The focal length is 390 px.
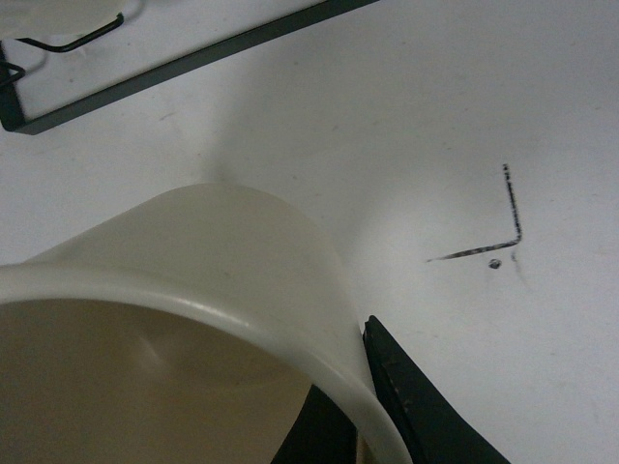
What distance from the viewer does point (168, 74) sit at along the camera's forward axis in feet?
0.656

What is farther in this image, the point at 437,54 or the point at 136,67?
the point at 136,67

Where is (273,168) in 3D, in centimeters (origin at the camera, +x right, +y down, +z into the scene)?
(-1.9, -3.4, 19.4)

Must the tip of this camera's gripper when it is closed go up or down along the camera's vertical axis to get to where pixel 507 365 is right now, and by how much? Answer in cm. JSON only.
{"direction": "down", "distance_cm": 3.8}

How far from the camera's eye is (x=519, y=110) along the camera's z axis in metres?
0.166

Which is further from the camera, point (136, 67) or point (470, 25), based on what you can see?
point (136, 67)

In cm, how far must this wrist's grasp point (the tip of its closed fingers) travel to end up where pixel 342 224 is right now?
9.4

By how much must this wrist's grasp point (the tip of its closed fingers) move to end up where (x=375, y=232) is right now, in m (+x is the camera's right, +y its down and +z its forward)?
(0.024, -0.025, 0.086)

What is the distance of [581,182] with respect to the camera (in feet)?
0.538

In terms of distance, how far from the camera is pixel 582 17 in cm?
15.7

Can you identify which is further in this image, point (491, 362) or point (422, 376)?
point (491, 362)

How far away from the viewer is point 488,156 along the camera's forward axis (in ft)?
0.561

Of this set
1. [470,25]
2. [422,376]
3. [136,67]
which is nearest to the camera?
[422,376]

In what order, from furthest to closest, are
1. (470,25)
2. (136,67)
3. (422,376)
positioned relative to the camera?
(136,67) → (470,25) → (422,376)

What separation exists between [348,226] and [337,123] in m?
0.050

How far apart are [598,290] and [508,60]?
0.108 m

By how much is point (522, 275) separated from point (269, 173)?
0.423 feet

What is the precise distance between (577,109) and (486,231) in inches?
2.46

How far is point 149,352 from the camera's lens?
144 mm

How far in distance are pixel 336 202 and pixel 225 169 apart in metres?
0.061

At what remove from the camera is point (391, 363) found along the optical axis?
3.06 inches

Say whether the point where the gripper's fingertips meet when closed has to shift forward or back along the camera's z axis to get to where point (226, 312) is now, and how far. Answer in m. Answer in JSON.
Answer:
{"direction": "back", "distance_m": 0.044}

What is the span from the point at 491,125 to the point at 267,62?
0.110 meters

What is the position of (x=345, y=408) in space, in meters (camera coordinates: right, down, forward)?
(0.006, 0.028, 0.062)

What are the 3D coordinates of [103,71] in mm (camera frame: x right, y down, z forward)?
(-111, -89, 205)

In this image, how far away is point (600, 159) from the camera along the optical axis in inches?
6.35

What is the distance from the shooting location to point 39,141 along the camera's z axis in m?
0.227
